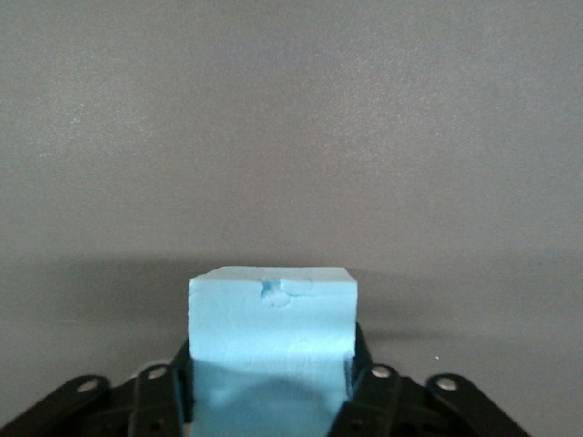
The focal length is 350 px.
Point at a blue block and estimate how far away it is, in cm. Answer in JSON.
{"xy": [271, 328], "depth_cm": 13.1}
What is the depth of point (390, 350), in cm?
19.1
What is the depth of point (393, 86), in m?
0.18
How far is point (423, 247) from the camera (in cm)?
18.6
